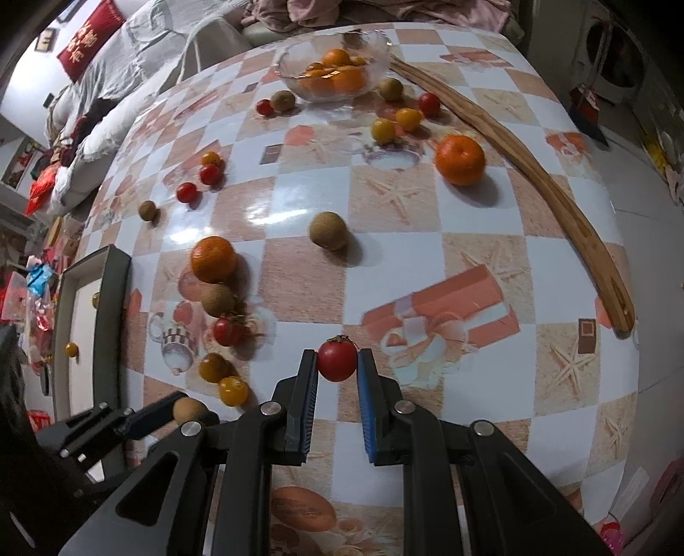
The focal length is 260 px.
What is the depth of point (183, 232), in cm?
22.7
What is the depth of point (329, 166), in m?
0.202
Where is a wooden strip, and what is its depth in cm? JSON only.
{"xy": [457, 105], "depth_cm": 17.8}
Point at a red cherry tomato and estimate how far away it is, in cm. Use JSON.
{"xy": [336, 362], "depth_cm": 11.5}
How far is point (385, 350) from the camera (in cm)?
15.8
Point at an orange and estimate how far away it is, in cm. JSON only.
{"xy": [459, 157], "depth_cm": 14.6}
